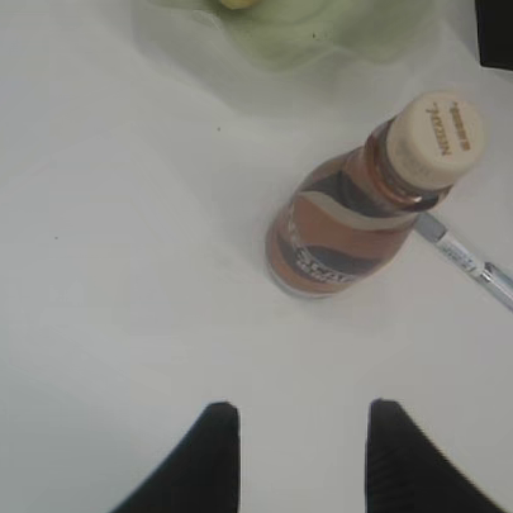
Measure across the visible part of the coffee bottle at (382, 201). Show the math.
Physical span ≈ 4.4 cm
Endpoints: (338, 157), (411, 229)
Span in the image = sqrt((411 - 338)^2 + (229 - 157)^2) = 103 px
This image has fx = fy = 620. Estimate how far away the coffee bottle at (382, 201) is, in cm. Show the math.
Depth = focal length * physical span / span in the image = 620 * 4.4 / 103 = 26.5 cm
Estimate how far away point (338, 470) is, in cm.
34.6
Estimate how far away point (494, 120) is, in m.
0.432
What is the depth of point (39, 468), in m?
0.304
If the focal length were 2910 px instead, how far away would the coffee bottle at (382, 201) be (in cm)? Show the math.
Depth = focal length * physical span / span in the image = 2910 * 4.4 / 103 = 124.3 cm
